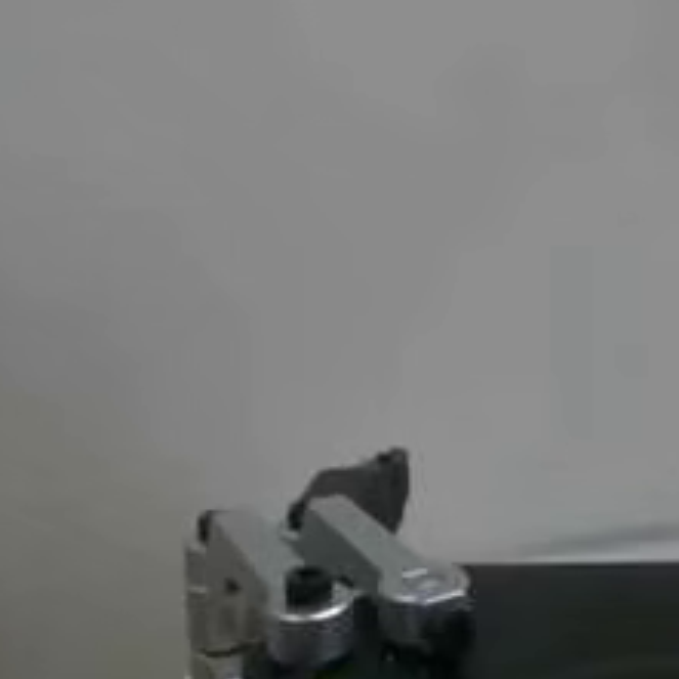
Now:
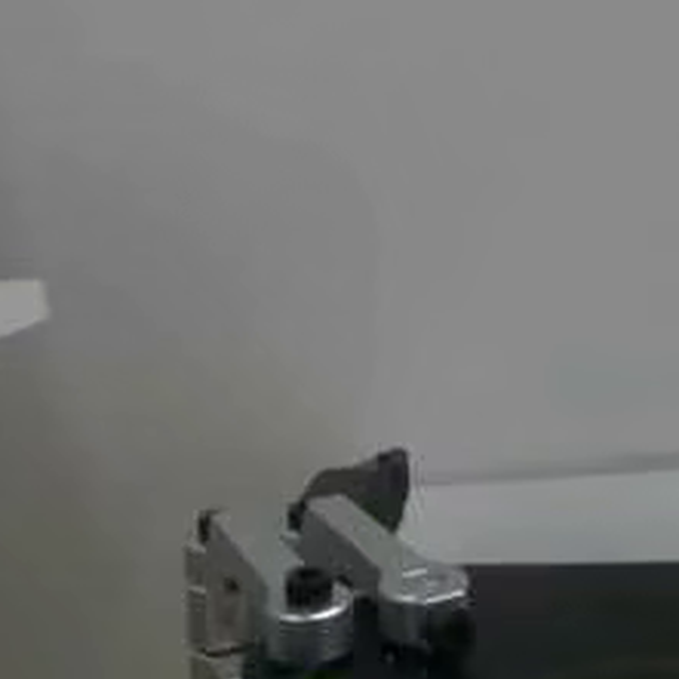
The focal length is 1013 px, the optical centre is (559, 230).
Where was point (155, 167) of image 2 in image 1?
[43, 268]
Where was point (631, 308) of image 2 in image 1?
[528, 393]
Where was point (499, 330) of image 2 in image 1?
[397, 420]
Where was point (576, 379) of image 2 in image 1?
[476, 466]
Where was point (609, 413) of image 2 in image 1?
[511, 498]
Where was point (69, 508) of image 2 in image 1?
out of view
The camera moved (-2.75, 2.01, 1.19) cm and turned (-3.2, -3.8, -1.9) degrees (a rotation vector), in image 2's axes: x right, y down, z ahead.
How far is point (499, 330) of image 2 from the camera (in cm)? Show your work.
In image 1: (397, 420)
Lens distortion: small
With the camera's turn undone = (397, 420) rotated by (3.2, 3.8, 1.9) degrees = (461, 356)
Shift in x = 461 - 499 = -38 px
Pixels from centre = 461 - 559 = -98 px
Depth = (focal length × move right - pixels from centre × move ahead) / shift = (1013 × (-2.75) - (-98) × 1.19) / (-38) = (-2785.75 - (-116.62)) / (-38) = -2669.13 / (-38) = 70.2 cm
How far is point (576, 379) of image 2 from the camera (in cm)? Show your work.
In image 1: (476, 466)
Lens distortion: small
With the camera's turn undone = (476, 466) rotated by (3.2, 3.8, 1.9) degrees = (537, 405)
Shift in x = 537 - 576 = -39 px
Pixels from centre = 537 - 559 = -22 px
Depth = (focal length × move right - pixels from centre × move ahead) / shift = (1013 × (-2.75) - (-22) × 1.19) / (-39) = (-2785.75 - (-26.18)) / (-39) = -2759.57 / (-39) = 70.8 cm
